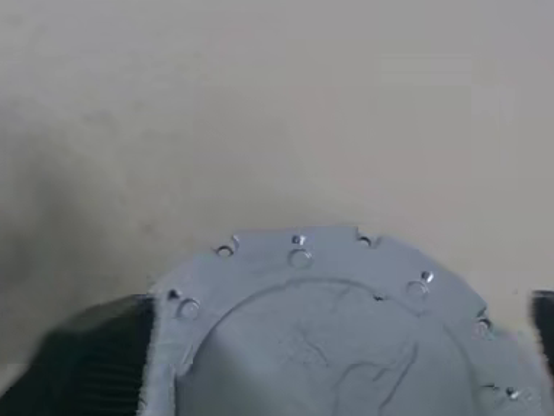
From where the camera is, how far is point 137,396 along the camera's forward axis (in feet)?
0.28

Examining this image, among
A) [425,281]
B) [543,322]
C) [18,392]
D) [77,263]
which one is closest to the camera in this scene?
[18,392]

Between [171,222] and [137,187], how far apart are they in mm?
22

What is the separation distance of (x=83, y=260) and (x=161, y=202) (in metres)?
0.03

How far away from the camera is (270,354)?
104mm

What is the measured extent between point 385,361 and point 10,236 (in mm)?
137

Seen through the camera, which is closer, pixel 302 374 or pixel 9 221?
pixel 302 374

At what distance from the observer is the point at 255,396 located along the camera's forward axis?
0.10m

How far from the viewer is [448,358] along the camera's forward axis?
4.49 inches

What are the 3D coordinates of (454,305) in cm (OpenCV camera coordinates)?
(3.7, 2.0, 11.9)

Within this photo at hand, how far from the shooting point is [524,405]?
110mm

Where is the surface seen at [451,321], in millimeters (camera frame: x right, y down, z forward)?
(36, 24, 118)

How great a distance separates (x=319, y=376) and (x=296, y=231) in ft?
0.10

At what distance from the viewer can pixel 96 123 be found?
0.753 feet

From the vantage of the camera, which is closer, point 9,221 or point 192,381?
point 192,381

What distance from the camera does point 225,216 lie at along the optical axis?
19.8cm

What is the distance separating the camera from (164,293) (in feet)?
0.38

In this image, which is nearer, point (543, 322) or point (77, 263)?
point (543, 322)

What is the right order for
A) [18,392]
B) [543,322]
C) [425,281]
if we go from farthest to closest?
[425,281], [543,322], [18,392]

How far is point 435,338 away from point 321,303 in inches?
1.03

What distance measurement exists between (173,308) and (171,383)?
1.6 cm

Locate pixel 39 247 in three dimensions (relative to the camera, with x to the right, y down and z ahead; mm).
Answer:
(-78, 13, 188)

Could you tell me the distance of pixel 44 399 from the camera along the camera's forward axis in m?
0.06
